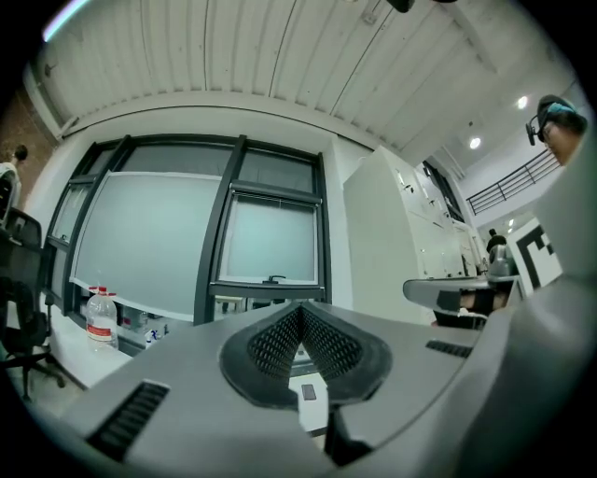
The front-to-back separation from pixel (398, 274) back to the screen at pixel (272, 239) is 64 centimetres.
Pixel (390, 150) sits 161 centimetres from the camera.
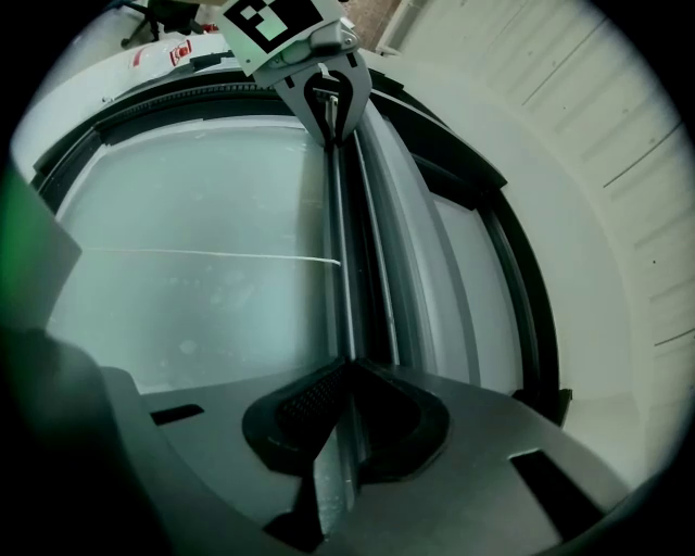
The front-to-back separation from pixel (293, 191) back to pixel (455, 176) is 24 centimetres.
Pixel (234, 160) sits 21 centimetres from the camera.
